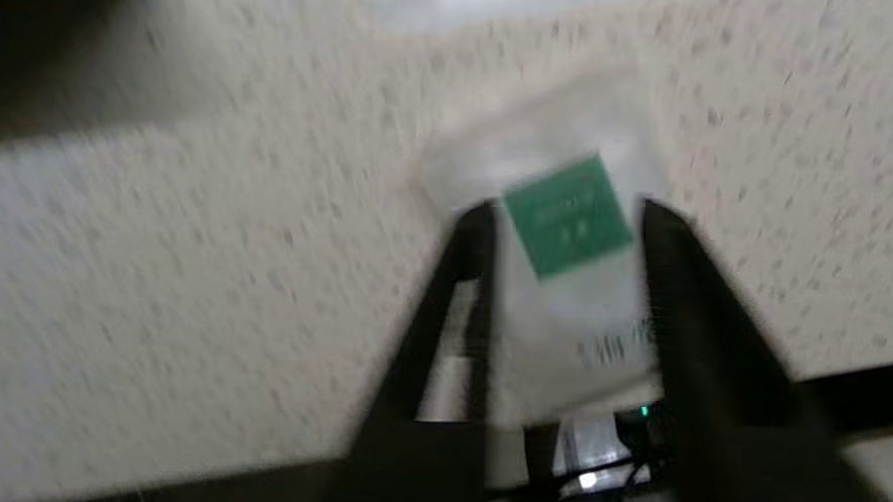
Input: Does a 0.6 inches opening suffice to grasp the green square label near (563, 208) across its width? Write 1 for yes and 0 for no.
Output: 0
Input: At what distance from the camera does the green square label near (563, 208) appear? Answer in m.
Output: 0.182 meters
